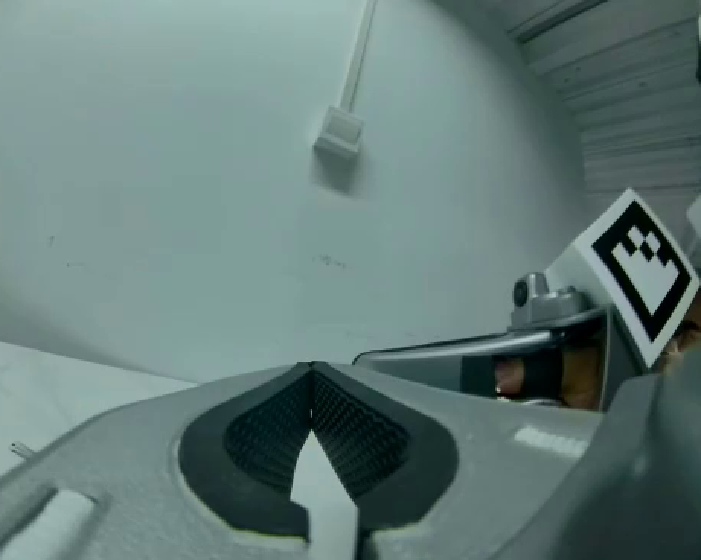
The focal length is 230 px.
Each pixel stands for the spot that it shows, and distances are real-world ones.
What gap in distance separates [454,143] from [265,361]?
2.529 feet

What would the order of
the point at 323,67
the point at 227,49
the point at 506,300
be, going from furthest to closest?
the point at 506,300
the point at 323,67
the point at 227,49

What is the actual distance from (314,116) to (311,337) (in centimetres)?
47.7

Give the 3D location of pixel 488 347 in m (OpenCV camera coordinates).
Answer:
(0.069, 0.035, 0.109)

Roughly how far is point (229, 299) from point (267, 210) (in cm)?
18.6

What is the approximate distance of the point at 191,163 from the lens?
0.33m

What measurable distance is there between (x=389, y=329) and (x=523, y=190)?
2.720 feet

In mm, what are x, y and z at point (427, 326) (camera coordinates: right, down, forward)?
(217, 133, 649)

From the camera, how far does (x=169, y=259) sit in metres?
0.34

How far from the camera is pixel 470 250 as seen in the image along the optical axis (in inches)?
27.14

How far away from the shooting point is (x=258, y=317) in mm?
434

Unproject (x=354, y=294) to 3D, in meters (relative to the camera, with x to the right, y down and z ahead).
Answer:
(0.009, 0.033, 0.522)

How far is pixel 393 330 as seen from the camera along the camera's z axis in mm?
594

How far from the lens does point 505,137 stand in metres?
0.73

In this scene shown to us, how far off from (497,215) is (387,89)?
0.56m

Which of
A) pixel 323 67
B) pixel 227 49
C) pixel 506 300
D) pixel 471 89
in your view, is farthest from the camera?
pixel 506 300

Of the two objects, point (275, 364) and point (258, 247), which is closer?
point (258, 247)

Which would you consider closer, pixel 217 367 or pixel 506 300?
pixel 217 367

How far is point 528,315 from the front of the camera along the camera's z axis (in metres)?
0.14

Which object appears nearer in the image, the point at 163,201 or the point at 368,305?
the point at 163,201

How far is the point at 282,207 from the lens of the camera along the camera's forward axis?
41.8cm

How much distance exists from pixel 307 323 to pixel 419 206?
0.40 meters

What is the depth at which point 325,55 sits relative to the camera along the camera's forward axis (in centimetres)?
38.8
